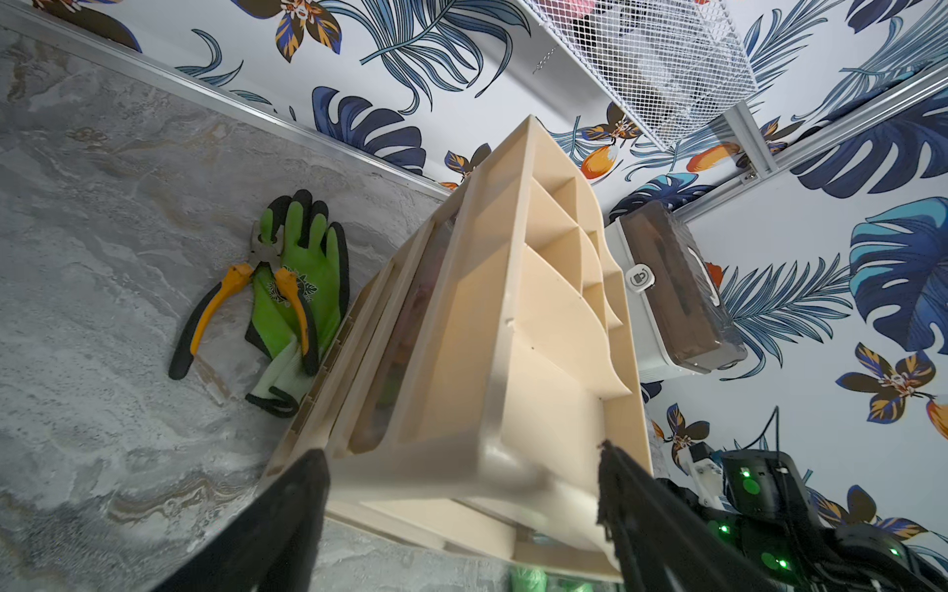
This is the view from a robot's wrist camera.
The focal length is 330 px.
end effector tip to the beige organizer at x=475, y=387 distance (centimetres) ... 2.2
